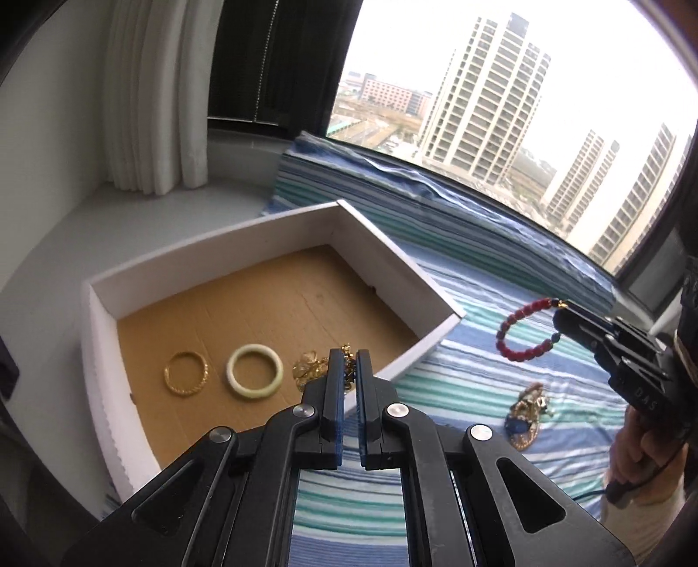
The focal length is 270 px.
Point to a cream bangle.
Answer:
[255,371]

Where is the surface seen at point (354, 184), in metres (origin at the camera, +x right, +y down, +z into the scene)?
(0.016, -0.239, 0.587)

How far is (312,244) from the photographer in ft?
1.733

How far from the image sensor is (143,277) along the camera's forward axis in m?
0.310

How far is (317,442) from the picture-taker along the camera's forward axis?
6.7 cm

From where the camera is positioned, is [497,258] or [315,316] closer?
[315,316]

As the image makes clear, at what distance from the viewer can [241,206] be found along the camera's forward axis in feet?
1.918

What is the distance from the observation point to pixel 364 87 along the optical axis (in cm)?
55.7

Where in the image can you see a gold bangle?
(185, 374)

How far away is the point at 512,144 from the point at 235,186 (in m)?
0.783

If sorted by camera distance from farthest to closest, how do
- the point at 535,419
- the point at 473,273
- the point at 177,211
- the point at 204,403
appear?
the point at 473,273, the point at 177,211, the point at 535,419, the point at 204,403

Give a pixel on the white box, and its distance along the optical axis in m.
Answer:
(395, 258), 0.427 m

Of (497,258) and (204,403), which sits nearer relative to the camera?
(204,403)

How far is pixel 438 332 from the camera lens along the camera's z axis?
336 mm

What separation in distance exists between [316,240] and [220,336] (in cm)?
26.4

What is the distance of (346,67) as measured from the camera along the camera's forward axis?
520mm

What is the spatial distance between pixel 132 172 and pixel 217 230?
0.453 metres

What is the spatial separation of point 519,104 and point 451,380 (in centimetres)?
72.1

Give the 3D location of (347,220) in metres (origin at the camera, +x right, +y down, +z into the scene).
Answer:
(0.001, -0.125, 0.484)

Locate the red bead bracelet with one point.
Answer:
(521,330)

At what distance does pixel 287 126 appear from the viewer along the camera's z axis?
623 mm
